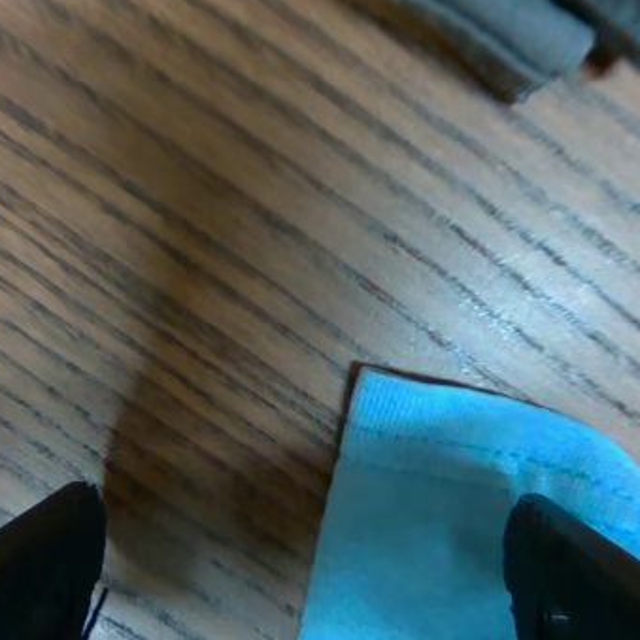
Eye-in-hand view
Compute the lateral displacement of the blue cloth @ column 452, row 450 from the center of the fingertips. Reply in plain English.
Something like 1.0 inches to the right.
what's the forward distance to the blue cloth from the fingertips along the gripper's pointing direction
Reply in plain English.
0.4 inches in the pointing direction.
